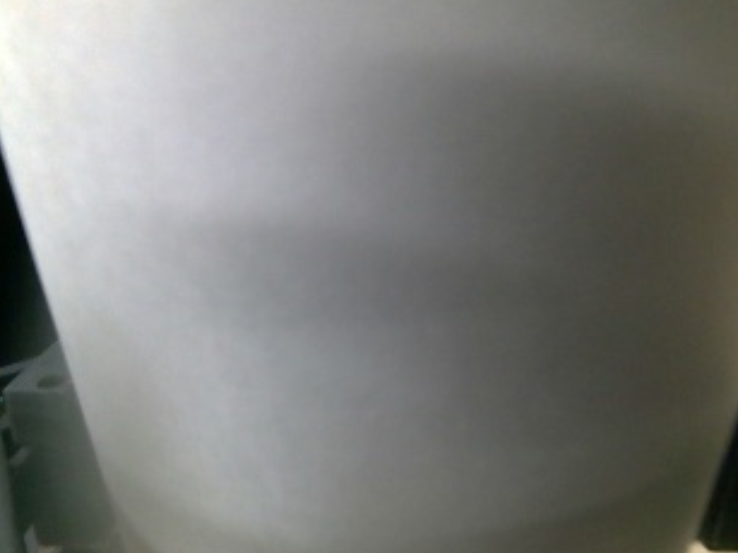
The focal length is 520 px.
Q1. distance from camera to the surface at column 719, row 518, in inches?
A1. roughly 3.0 in

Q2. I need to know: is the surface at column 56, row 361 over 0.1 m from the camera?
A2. nope

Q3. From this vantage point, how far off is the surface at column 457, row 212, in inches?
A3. roughly 1.7 in

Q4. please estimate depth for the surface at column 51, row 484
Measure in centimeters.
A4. roughly 6.6 cm

